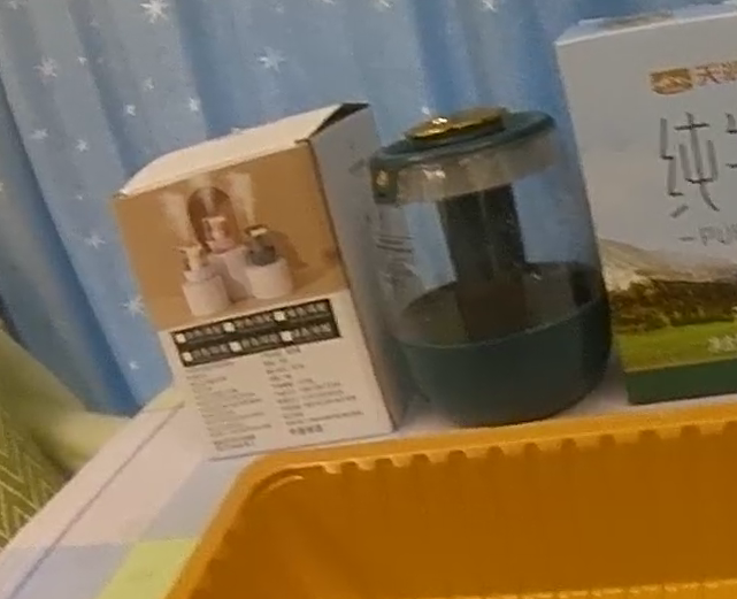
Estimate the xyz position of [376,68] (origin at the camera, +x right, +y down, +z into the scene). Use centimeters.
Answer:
(0.1, -22.3, 81.5)

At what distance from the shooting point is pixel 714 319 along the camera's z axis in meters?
0.423

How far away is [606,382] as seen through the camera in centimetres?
48.4

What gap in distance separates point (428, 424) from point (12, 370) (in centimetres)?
98.8

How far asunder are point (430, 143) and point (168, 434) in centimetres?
30.5

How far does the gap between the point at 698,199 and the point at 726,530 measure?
0.599 ft

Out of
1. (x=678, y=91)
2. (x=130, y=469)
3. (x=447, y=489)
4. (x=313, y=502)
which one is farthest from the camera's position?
(x=130, y=469)

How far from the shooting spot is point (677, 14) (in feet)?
1.349

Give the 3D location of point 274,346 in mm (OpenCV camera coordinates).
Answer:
(-57, 27, 515)

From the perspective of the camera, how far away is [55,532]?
0.538 metres

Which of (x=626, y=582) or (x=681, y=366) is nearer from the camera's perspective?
(x=626, y=582)

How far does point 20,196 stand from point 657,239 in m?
1.131

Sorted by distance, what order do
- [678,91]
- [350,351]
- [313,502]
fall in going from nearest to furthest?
[313,502] → [678,91] → [350,351]

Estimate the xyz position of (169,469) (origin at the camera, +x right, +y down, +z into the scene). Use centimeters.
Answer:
(-13.7, 10.9, 56.6)

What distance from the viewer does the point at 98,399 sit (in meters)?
1.416

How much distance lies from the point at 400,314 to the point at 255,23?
0.521 m

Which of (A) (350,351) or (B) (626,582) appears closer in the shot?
(B) (626,582)

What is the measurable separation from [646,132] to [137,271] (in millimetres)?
306

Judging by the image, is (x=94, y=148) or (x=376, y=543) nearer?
(x=376, y=543)

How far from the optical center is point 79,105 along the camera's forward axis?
114.5 cm

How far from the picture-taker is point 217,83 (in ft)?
3.132

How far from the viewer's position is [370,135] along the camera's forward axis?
1.813 feet

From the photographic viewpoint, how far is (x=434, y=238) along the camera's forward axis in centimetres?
47.5
